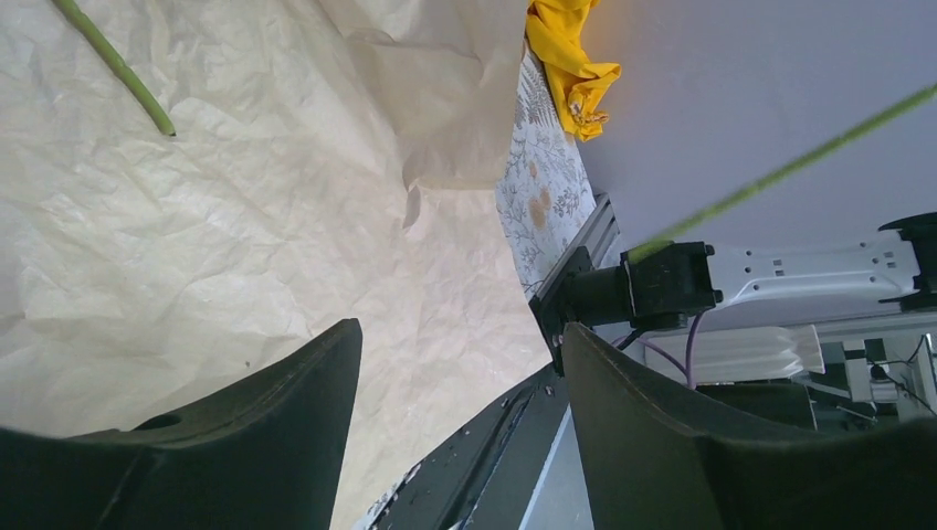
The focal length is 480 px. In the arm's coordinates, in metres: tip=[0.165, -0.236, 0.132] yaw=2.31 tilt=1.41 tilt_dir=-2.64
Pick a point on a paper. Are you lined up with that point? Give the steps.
Paper: pixel (197, 243)
Going straight down, the gripper lands at: (244, 372)
Gap right in the image ≈ -0.034 m
Gap up in the image ≈ 0.050 m
Image right, in the arm's axes = (cos(yaw), sin(yaw)) = (cos(2.31), sin(2.31)) = (-0.674, 0.739)
Image up, in the arm's axes = (-sin(yaw), cos(yaw)) = (-0.739, -0.674)
Move = gap right * image right + gap up * image up = -0.034 * (-0.674, 0.739) + 0.050 * (-0.739, -0.674) = (-0.014, -0.059) m
Target = tip + move = (0.165, -0.236) + (-0.014, -0.059) = (0.151, -0.295) m
Distance to move = sqrt((-0.014)^2 + (-0.059)^2) = 0.061 m
Lined up (within 0.02 m)? 0.061 >= 0.02, so no
